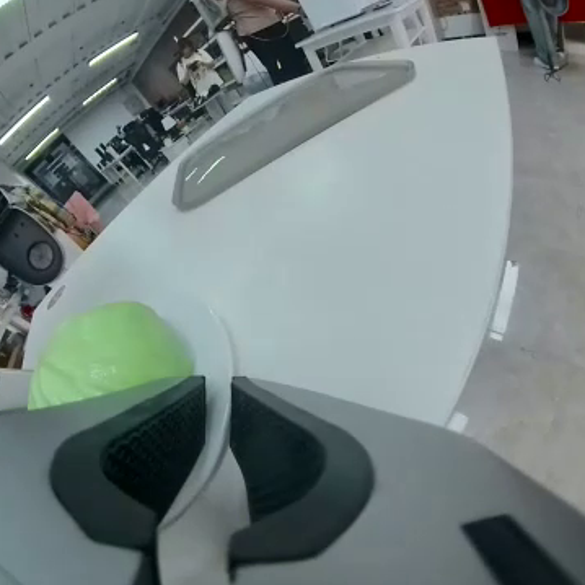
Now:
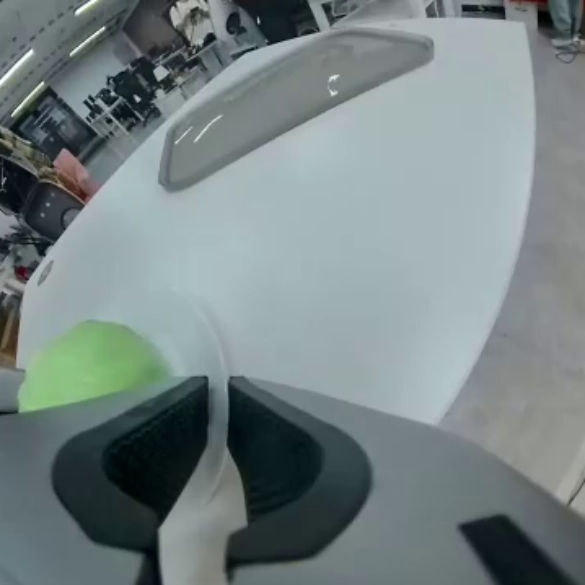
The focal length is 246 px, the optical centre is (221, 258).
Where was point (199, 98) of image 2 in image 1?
[208, 136]
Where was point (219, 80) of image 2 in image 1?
[225, 120]
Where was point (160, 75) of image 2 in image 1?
[168, 125]
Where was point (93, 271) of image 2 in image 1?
[106, 288]
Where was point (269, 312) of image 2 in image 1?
[286, 293]
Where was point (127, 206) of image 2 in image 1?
[141, 229]
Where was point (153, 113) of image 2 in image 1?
[161, 160]
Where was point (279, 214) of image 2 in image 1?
[288, 214]
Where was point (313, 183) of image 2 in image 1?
[317, 186]
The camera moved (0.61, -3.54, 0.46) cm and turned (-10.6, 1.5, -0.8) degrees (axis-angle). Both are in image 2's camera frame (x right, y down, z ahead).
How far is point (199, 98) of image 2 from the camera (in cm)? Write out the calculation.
Same point in image 1: (208, 136)
Lens distortion: too large to triangulate
Depth ≈ 47.8 cm
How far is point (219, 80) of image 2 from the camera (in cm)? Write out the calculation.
Same point in image 1: (225, 120)
Lens distortion: too large to triangulate
Depth ≈ 49.5 cm
